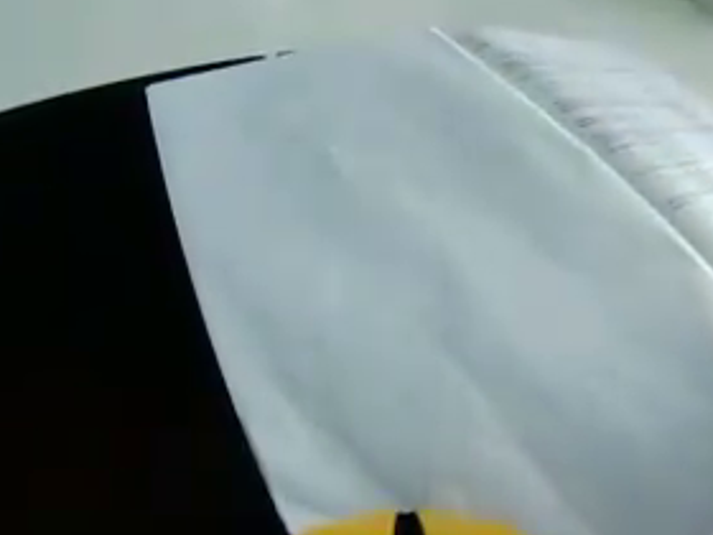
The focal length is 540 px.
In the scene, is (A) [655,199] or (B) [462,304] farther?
(A) [655,199]

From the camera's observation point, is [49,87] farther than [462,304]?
Yes

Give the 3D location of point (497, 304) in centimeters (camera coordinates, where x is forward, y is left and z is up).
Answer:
(17.3, -4.6, -1.2)

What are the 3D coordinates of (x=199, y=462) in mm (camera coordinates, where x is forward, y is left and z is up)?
(130, 42, -50)

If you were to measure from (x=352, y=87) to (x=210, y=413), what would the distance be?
18.9 cm

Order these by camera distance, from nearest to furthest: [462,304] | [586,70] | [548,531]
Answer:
[548,531] < [462,304] < [586,70]

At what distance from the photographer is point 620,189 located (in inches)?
8.60

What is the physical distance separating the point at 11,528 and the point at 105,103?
0.214 metres

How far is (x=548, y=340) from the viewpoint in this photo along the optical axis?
16.3 centimetres

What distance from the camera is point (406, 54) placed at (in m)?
0.297

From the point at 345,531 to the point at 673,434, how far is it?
109 millimetres

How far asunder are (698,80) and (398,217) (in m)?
0.369

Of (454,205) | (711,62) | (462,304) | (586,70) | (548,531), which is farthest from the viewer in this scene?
(711,62)

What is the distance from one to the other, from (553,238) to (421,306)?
0.065 metres

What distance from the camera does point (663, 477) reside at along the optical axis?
12.9cm

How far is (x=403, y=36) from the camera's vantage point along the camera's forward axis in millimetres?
315

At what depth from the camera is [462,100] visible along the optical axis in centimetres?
26.3

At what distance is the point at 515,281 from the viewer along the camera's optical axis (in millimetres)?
180

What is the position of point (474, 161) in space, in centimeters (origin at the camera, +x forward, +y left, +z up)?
(22.7, -5.1, 4.6)

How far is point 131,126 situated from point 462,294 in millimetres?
175

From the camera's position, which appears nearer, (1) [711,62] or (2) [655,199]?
(2) [655,199]

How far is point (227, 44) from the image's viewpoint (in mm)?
310

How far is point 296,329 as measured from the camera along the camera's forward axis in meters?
0.162
